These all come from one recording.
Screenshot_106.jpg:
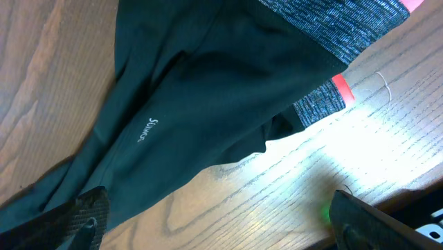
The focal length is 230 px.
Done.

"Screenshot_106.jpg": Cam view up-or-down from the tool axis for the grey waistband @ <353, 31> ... Up
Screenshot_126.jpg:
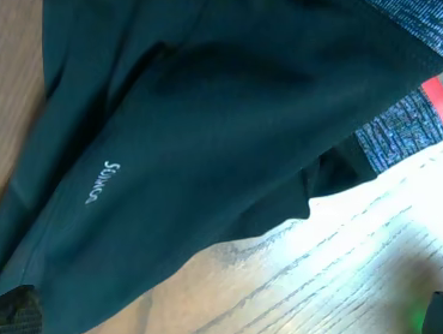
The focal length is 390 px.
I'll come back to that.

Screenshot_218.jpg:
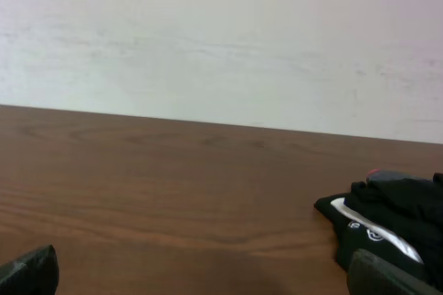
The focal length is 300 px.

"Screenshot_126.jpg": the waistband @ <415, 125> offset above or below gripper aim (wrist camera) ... Up by 2.0 cm
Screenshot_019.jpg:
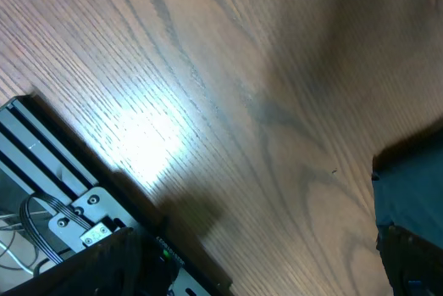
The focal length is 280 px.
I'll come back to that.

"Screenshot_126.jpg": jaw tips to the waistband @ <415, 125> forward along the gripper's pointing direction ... 9.8 cm
